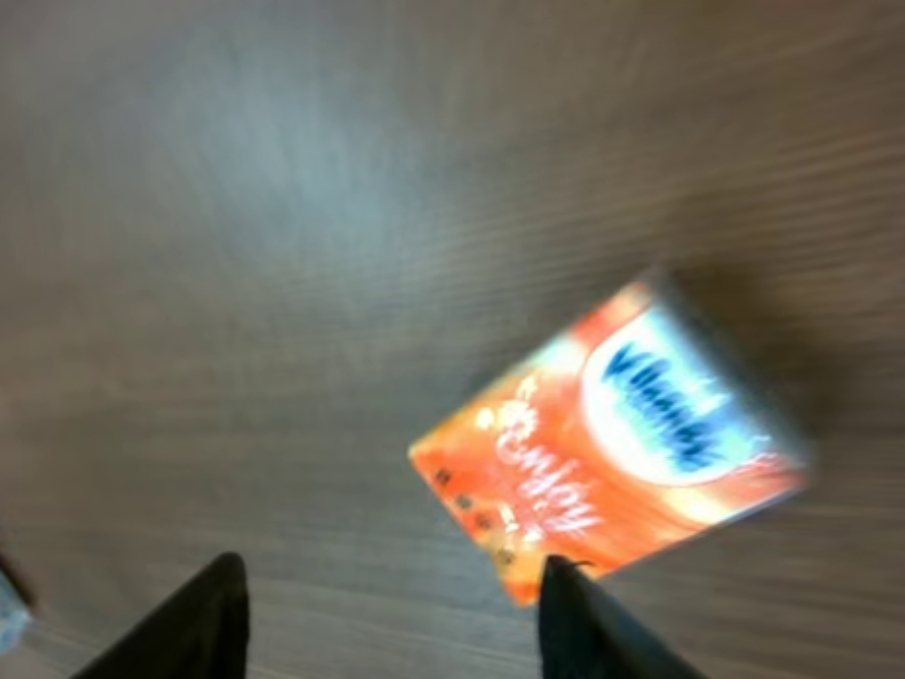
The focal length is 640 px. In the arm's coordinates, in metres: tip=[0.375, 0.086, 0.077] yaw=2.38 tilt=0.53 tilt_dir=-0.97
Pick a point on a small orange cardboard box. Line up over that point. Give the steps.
Small orange cardboard box: at (616, 441)
Going straight down, the gripper lands at: (527, 430)
Error right in the picture ≈ 0.020 m
Error up in the picture ≈ 0.002 m
Picture right, in the arm's axes = (cos(yaw), sin(yaw)) = (cos(2.38), sin(2.38)) = (-0.724, 0.690)
Picture up, in the arm's axes = (-sin(yaw), cos(yaw)) = (-0.690, -0.724)
Move = error right · picture right + error up · picture up = 0.020 · (-0.724, 0.690) + 0.002 · (-0.690, -0.724) = (-0.016, 0.012) m
Goal = tip + move = (0.375, 0.086) + (-0.016, 0.012) = (0.359, 0.098) m
Length of the move = √((-0.016)² + 0.012²) = 0.02000 m
Lined up before the move (within 0.02 m)? 0.02000 ≥ 0.02, so no
